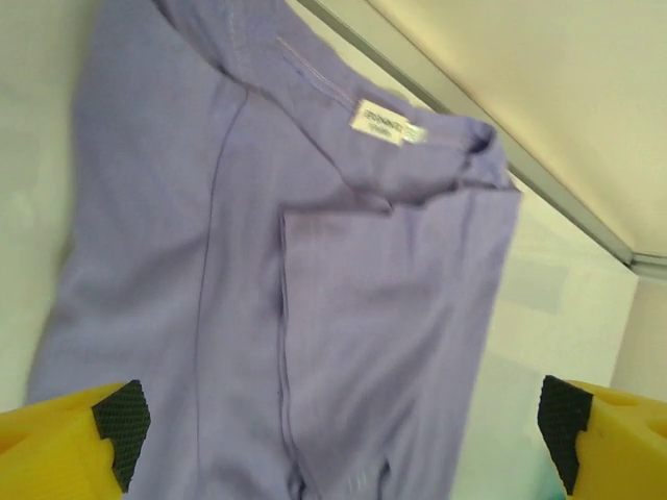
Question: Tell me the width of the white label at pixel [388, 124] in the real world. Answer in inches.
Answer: 0.7 inches.

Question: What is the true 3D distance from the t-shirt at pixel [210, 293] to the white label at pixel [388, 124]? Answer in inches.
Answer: 5.6 inches.

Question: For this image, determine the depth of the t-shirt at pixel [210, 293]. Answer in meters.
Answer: 0.189 meters.

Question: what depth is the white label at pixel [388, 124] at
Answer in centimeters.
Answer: 24.5 centimeters.

